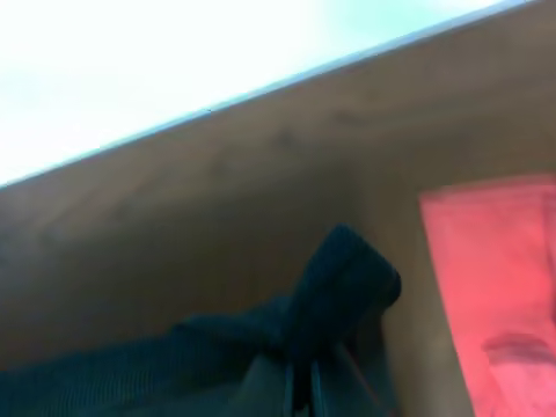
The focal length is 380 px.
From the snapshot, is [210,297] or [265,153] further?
[265,153]

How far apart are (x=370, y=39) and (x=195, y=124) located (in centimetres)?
24.2

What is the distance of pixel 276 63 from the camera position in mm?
444

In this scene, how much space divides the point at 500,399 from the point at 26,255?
55.8 centimetres

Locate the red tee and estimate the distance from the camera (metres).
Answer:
[536, 290], 0.315 metres

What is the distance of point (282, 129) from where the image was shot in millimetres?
456

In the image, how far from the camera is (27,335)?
46.0 centimetres

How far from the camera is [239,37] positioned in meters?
0.406

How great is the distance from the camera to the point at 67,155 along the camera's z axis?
523 mm

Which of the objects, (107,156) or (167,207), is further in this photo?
(107,156)

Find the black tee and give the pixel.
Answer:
(339, 290)

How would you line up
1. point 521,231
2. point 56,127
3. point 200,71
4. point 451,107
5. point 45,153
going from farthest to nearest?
point 45,153 → point 56,127 → point 200,71 → point 451,107 → point 521,231

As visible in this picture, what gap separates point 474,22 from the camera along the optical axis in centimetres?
43.1

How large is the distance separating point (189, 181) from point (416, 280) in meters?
0.287

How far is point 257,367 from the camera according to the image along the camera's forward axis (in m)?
0.068

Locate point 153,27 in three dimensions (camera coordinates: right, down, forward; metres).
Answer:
(-0.123, -0.180, 0.378)

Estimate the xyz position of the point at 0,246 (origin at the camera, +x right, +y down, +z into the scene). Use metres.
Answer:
(-0.369, 0.050, 0.520)

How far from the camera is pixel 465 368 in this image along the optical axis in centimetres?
31.8

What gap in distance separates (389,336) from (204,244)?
22.1 cm
